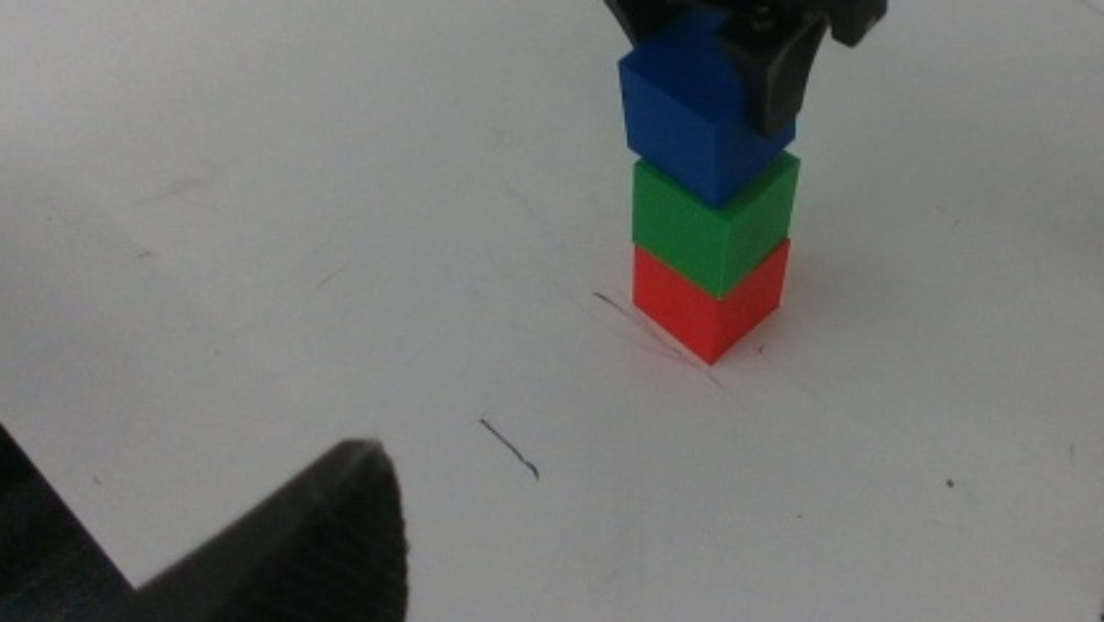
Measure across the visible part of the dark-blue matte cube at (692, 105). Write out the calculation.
Real size ≈ 6.9 cm
Edge pixels: (646, 40), (748, 183)
Size in the image = √((748 − 646)² + (183 − 40)²) = 176 px
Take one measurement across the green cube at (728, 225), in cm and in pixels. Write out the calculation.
Real size ≈ 6.7 cm
Edge pixels: (633, 225), (789, 225)
Size in the image = 789 − 633 = 156 px
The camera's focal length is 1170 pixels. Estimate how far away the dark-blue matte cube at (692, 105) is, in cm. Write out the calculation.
Depth = focal length × real size / size in the image = 1170 × 6.9 / 176 = 45.9 cm
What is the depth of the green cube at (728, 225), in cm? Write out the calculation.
Depth = focal length × real size / size in the image = 1170 × 6.7 / 156 = 50.2 cm
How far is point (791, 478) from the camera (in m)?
0.498
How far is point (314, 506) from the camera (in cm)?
9.7
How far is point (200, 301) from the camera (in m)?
0.538
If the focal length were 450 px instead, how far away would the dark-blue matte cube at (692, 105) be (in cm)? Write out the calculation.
Depth = focal length × real size / size in the image = 450 × 6.9 / 176 = 17.6 cm
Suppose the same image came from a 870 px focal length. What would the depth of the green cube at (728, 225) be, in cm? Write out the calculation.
Depth = focal length × real size / size in the image = 870 × 6.7 / 156 = 37.4 cm
